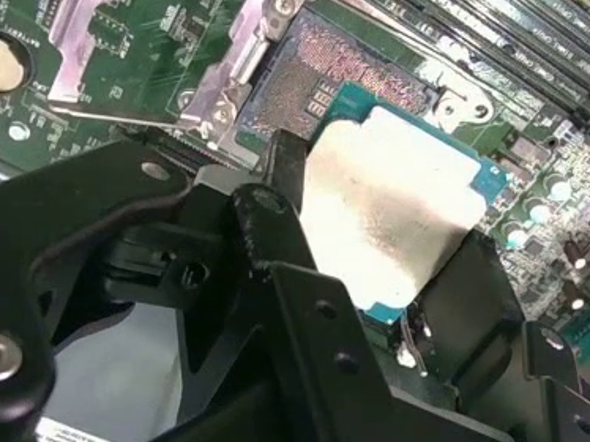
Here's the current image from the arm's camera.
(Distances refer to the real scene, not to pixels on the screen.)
What is the direct line distance between the spot at (123, 44) and the spot at (223, 40)?
3.7 centimetres
Is the spot at (339, 163) at less than 9.7 centimetres from the camera?
no
is the spot at (123, 44) nearer to camera compared to the spot at (109, 234)
no
Give me the range from the camera to the spot at (511, 21).
21.7 centimetres
Estimate the camera's range to the spot at (223, 40).
23.0 centimetres
What's the depth of the spot at (254, 318) in this frame?
8.9 centimetres
How far does the spot at (456, 198) lie from the point of view of this shot?
14.2 centimetres
